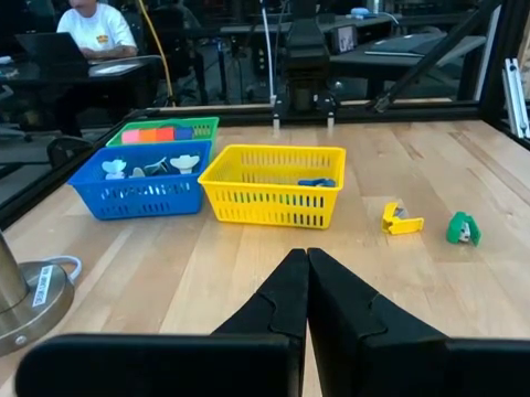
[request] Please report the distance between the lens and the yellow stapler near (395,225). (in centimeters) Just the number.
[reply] 36.4
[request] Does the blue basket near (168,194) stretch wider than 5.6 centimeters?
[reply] Yes.
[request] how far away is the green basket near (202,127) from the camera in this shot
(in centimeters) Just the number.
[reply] 58.4
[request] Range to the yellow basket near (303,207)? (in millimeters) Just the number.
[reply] 367
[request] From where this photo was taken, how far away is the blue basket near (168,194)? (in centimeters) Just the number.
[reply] 40.8
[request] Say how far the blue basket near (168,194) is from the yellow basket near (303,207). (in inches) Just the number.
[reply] 6.1
